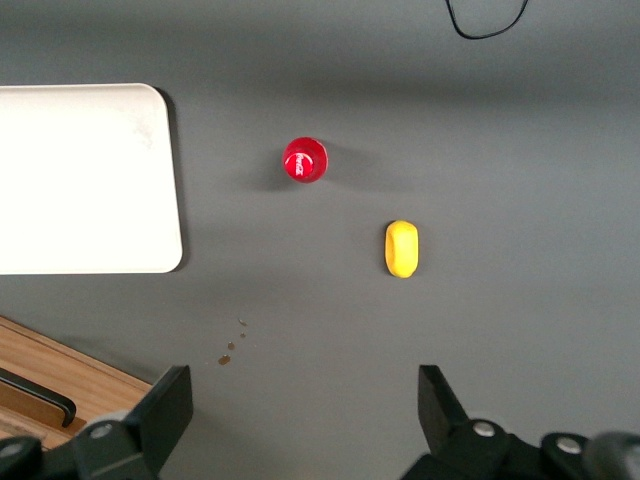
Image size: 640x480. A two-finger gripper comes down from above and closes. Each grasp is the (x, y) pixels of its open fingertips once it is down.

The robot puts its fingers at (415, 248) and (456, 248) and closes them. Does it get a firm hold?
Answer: No

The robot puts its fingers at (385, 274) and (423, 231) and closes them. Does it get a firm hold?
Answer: Yes

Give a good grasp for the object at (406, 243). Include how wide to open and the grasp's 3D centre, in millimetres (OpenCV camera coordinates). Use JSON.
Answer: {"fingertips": [[378, 247], [421, 246]], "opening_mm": 62, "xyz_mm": [108, 9, 552]}

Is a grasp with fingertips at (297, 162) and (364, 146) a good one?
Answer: No

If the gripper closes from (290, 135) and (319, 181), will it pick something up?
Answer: Yes

